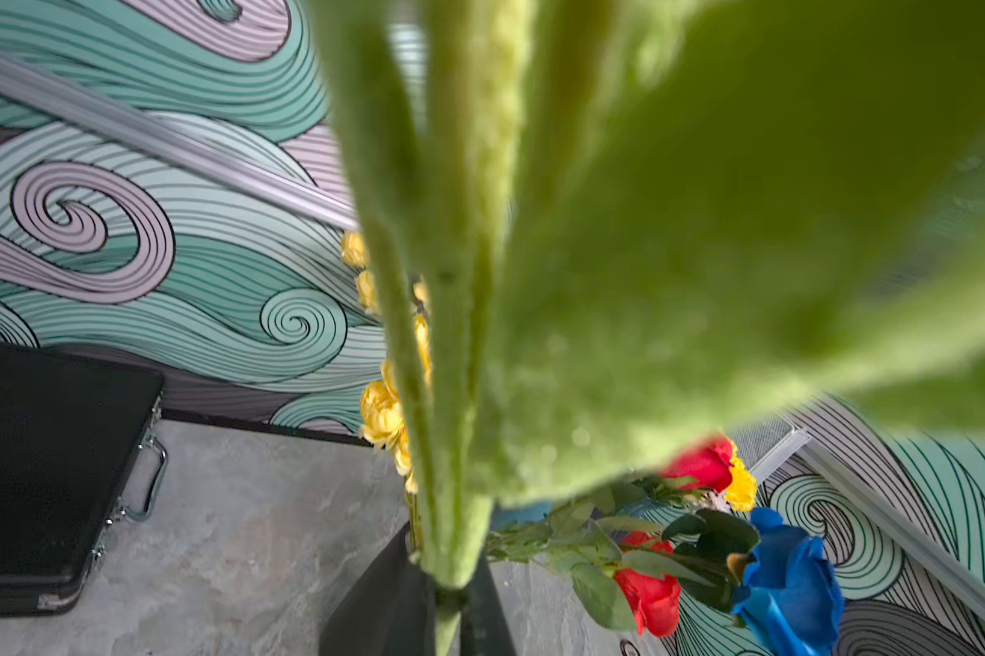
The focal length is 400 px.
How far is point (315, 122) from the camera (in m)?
0.507
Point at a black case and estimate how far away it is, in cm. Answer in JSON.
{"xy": [8, 455], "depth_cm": 43.5}
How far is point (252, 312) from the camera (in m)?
0.620
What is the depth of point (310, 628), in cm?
49.6
